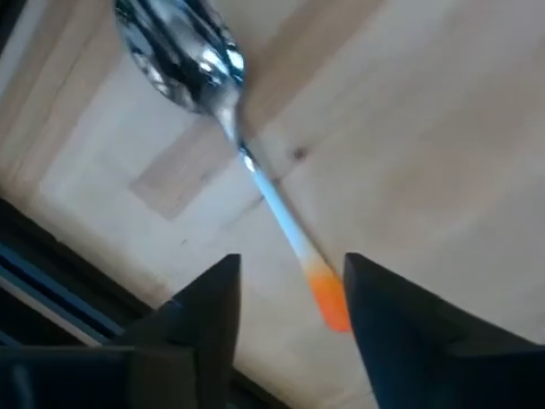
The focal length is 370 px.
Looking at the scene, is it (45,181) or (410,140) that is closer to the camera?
(410,140)

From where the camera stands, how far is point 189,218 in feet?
0.522

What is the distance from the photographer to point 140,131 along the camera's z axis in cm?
14.3

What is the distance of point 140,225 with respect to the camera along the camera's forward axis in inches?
6.41

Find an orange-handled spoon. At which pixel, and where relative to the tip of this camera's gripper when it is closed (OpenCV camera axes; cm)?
(284, 217), offset (-0.2, -1.5, 4.5)

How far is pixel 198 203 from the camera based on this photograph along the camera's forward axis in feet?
0.509

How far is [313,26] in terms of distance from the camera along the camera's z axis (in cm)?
12.3

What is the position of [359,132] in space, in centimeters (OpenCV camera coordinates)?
(3.2, -2.6, 13.6)

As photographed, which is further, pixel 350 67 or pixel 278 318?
pixel 278 318

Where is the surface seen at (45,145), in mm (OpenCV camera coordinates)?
(-94, -24, 150)

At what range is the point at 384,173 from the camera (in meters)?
0.142

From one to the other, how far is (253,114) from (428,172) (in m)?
0.069

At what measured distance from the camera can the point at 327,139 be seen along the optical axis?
0.138 meters

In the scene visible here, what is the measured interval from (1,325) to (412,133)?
208mm

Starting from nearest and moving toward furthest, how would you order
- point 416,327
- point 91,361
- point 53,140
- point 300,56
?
point 91,361
point 416,327
point 300,56
point 53,140

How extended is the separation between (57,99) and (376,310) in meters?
0.138

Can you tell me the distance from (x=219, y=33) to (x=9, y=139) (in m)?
0.101

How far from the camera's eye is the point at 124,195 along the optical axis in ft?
0.514
